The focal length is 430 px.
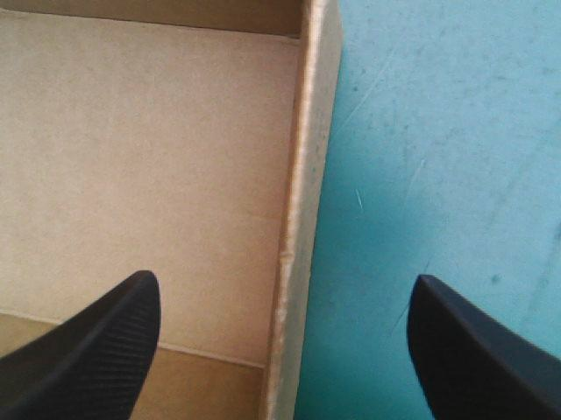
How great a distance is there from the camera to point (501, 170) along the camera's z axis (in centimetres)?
20.7

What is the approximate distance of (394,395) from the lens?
8.95 inches

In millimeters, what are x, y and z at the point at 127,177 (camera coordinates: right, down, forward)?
(-82, -7, 236)

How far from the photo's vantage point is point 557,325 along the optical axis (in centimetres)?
21.1

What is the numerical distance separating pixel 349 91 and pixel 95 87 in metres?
0.135

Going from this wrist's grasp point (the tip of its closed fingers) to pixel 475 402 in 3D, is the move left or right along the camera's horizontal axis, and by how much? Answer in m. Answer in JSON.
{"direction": "right", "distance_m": 0.037}

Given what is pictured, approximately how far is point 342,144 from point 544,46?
0.100 m

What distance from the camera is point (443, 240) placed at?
0.705 ft

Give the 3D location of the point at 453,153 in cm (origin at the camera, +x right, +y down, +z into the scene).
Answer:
(8.4, -1.7, 21.0)

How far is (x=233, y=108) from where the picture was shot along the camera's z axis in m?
0.223

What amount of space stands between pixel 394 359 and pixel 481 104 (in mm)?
134

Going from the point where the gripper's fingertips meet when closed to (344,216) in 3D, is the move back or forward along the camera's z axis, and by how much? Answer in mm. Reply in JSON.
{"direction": "forward", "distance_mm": 99}

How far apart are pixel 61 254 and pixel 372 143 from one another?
0.599 ft

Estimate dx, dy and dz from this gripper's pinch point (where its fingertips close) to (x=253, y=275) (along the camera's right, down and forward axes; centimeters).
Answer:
(-1.5, 1.4, 10.9)

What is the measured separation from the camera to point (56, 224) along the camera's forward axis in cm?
24.6

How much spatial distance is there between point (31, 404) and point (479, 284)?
0.203m

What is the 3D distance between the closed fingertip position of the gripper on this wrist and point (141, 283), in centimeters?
3.9

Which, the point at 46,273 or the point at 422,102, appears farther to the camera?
the point at 46,273

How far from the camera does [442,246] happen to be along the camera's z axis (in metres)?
0.215

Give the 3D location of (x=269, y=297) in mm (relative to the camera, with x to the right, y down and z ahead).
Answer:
(-5, 58, 231)

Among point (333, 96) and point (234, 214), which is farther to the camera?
point (234, 214)

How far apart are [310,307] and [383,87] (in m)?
0.119

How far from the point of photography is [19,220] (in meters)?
0.249

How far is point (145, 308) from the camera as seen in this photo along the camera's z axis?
0.110 m
